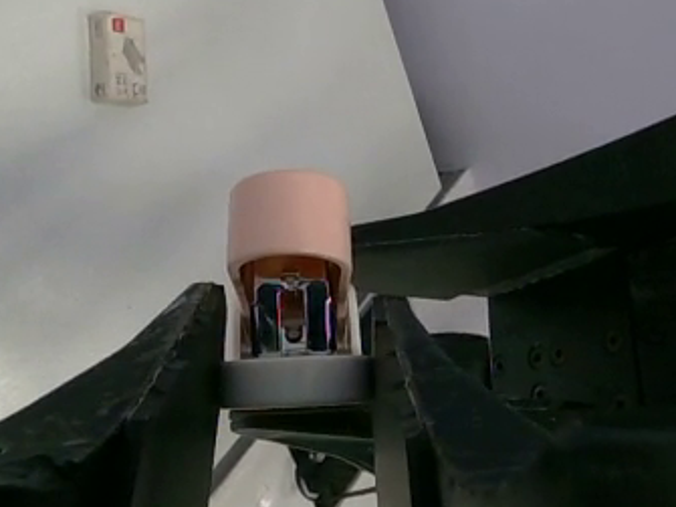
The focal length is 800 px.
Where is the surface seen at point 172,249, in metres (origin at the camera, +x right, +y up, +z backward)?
(-0.109, 0.003, -0.522)

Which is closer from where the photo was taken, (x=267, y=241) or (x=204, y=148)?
(x=267, y=241)

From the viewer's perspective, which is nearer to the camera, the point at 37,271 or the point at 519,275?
the point at 519,275

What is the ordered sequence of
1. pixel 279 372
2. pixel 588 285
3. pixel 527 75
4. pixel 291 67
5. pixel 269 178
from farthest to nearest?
pixel 527 75, pixel 291 67, pixel 588 285, pixel 269 178, pixel 279 372

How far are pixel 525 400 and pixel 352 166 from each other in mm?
504

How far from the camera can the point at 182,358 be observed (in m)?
0.106

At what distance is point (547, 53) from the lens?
74.3 centimetres

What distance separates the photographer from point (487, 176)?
850mm

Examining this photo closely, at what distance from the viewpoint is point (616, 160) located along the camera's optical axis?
17.0 centimetres

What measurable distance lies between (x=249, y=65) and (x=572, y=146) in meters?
0.359

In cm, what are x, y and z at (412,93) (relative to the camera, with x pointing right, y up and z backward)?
(7.4, 15.9, -78.4)

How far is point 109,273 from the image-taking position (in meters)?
0.481

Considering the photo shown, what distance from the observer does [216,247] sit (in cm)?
55.8

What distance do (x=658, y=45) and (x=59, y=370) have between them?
561 mm

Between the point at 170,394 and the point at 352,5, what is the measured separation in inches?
25.59

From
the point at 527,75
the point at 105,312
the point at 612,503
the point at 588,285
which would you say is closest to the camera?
the point at 612,503

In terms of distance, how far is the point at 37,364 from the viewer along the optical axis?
440 millimetres

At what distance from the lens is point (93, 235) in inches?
18.60

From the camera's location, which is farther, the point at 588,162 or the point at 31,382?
the point at 31,382

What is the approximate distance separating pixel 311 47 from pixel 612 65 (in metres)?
0.282

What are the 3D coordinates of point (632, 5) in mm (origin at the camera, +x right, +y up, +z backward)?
(257, 217, -683)

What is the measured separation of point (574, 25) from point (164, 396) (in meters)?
0.703

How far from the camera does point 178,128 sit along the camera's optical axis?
52.8 centimetres
